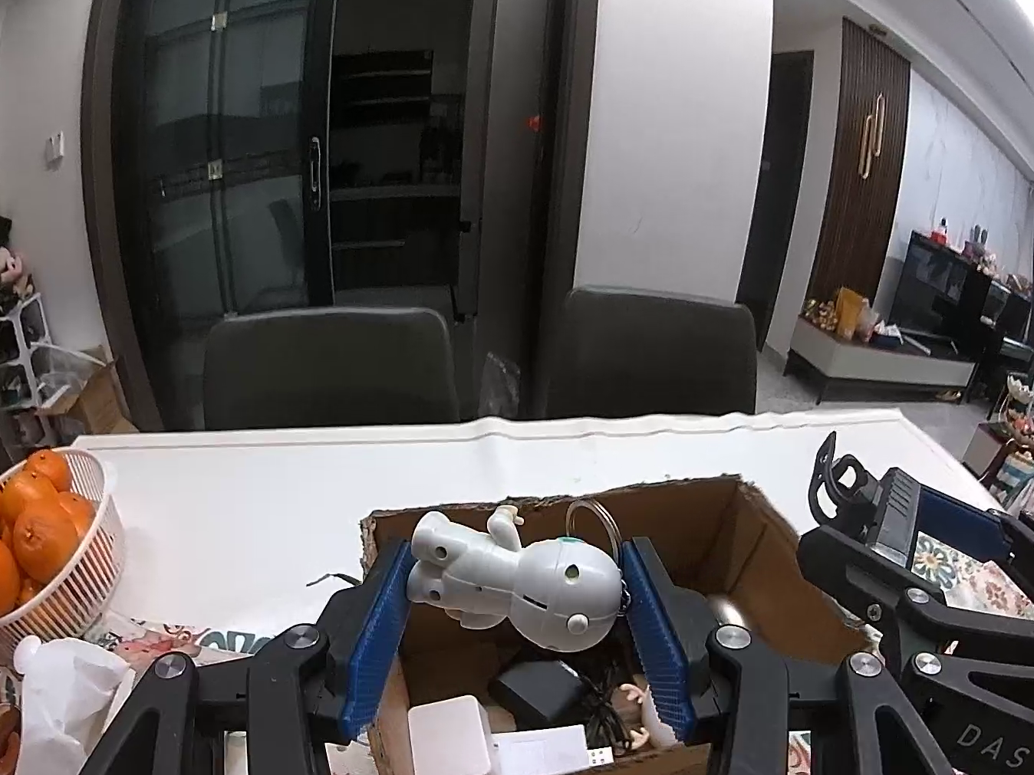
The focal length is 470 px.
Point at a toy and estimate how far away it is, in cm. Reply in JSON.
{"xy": [558, 590], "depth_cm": 9.5}
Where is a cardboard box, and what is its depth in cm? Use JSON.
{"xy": [715, 531], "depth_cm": 29.6}
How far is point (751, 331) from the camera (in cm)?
76.4
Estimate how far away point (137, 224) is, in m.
1.044
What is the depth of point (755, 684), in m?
0.062
